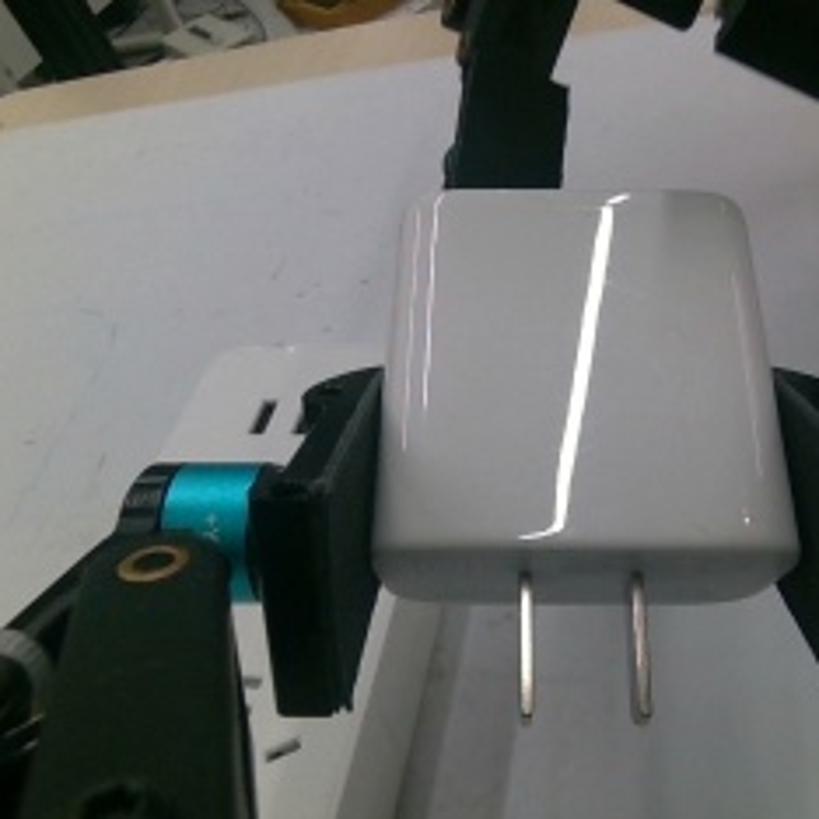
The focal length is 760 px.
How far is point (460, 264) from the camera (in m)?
0.103
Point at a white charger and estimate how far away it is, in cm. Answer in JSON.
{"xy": [582, 470], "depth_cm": 9.0}
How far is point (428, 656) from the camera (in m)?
0.193
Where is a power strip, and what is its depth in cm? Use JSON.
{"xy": [330, 761], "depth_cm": 15.3}
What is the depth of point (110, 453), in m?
0.272
